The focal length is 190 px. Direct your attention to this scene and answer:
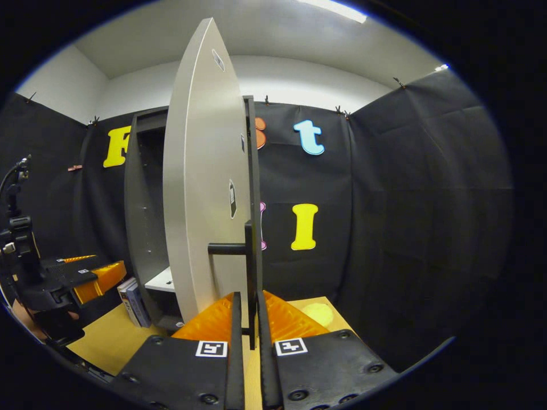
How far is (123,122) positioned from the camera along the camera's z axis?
0.264 m

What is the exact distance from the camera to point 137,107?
0.921ft

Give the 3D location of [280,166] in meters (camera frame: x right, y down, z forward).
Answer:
(0.013, -0.074, 0.304)

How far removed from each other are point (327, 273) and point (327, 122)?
33.7 centimetres

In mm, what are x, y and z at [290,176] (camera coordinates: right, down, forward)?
(30, -55, 307)

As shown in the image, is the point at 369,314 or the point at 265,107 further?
the point at 265,107

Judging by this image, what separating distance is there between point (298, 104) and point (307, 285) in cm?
40.8

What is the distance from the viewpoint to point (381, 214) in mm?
259

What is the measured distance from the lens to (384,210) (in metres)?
0.254

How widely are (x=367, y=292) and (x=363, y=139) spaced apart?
312mm

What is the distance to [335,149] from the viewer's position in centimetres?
32.8

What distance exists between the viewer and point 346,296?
29.9cm

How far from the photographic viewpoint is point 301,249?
1.008 feet

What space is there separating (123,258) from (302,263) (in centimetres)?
36.7

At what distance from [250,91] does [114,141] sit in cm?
31.9

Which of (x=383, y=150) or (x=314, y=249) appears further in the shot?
(x=314, y=249)

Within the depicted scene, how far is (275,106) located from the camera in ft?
1.020

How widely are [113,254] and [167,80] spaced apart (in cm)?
49.9

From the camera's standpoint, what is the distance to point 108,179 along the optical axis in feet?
0.855

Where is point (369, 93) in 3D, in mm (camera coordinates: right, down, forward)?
(298, -363, 381)
